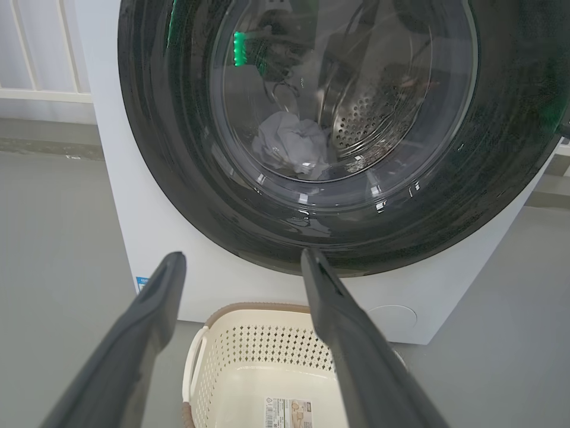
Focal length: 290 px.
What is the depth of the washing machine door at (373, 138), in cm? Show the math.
Real size ≈ 44.9 cm
Edges: (135, 138), (559, 138)
Size in the image = 559 - 135 = 424 px
Depth = focal length · real size / size in the image = 290 · 44.9 / 424 = 30.7 cm
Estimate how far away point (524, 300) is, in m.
0.679
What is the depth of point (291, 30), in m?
0.316
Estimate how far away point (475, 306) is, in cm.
65.5
